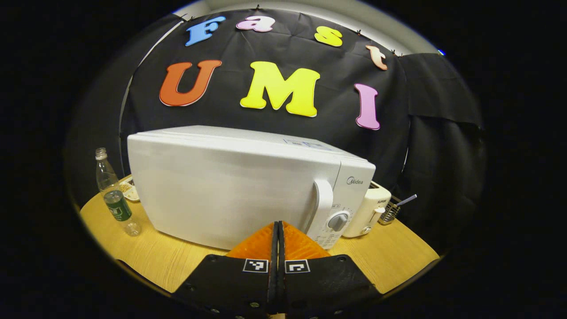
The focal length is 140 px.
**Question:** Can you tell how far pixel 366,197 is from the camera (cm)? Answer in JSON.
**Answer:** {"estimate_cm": 25.9}

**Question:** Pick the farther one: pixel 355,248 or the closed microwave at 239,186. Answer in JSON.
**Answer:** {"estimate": "pixel 355,248"}

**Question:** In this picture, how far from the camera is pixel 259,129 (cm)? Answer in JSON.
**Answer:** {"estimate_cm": 57.5}

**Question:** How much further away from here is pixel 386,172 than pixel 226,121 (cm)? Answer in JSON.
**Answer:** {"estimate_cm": 13.6}

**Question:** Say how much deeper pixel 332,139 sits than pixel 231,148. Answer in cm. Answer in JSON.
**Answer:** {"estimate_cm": 46.8}

